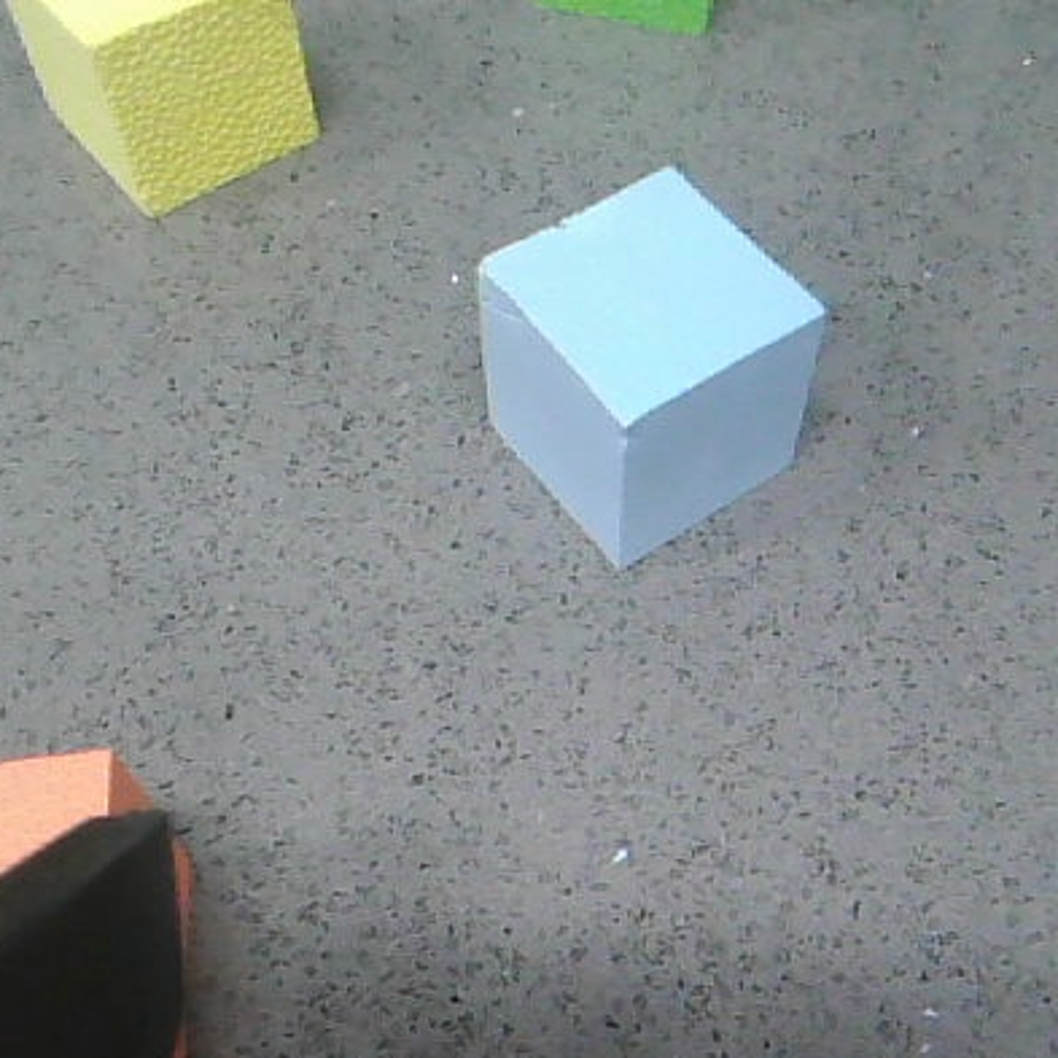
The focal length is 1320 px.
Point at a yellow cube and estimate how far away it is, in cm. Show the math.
Location: (181, 92)
Edge pixels: (52, 107), (313, 107)
Size in the image = 313 - 52 = 261 px
True size: about 7.8 cm
Distance = focal length * true size / size in the image = 1320 * 7.8 / 261 = 39.4 cm
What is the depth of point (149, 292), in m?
0.38
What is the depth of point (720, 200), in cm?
41.2
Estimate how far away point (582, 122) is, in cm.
42.8
